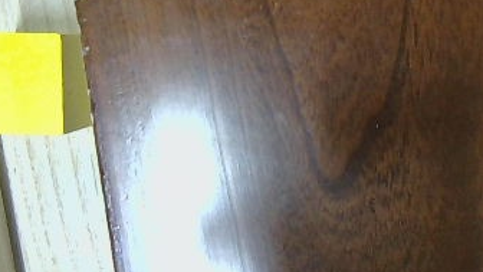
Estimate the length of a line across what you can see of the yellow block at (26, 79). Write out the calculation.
True size ≈ 4.9 cm
Edges: (26, 33), (26, 133)
Size in pixels = 133 − 33 = 100 px
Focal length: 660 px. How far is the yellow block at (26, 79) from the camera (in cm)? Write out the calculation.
Distance = focal length × true size / size in pixels = 660 × 4.9 / 100 = 32.3 cm
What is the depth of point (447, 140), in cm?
28.2
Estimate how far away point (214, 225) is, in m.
0.285
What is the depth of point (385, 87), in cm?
28.0
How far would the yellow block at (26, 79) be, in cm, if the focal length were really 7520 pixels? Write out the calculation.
Distance = focal length × true size / size in pixels = 7520 × 4.9 / 100 = 368.5 cm
